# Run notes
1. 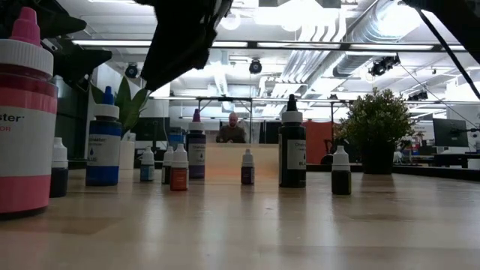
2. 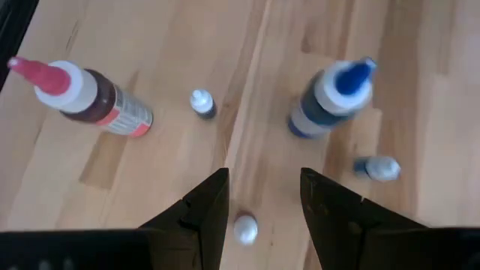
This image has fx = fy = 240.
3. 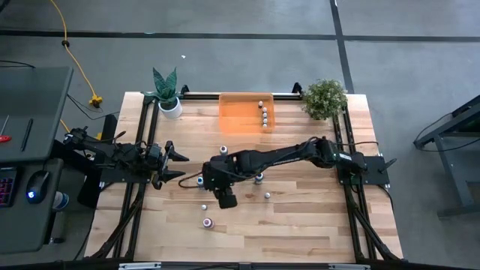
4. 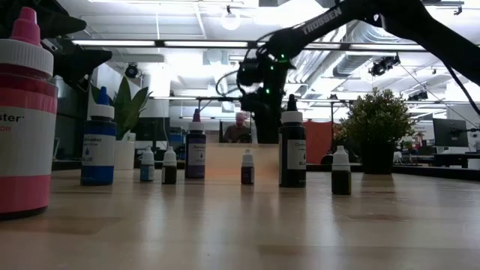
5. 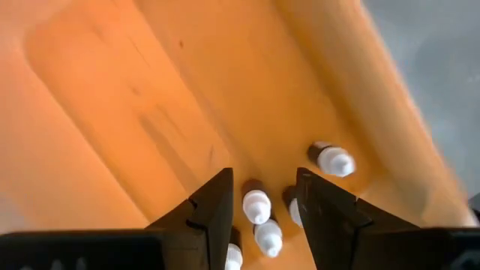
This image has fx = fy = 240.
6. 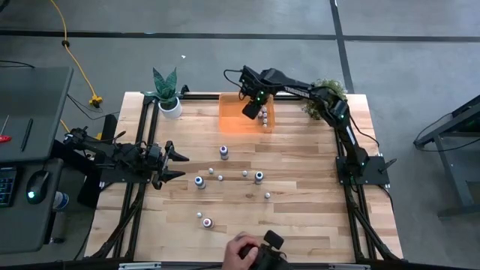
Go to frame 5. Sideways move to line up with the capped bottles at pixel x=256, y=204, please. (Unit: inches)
left by 0.1in
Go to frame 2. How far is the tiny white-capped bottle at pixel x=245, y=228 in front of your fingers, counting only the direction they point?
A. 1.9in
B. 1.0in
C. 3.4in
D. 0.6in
A
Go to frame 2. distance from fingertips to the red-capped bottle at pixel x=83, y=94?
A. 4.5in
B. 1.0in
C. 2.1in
A
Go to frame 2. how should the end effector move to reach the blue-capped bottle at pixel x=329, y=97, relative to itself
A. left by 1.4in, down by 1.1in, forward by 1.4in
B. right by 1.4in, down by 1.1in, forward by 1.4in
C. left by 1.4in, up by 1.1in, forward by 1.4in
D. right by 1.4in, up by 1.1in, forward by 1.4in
D
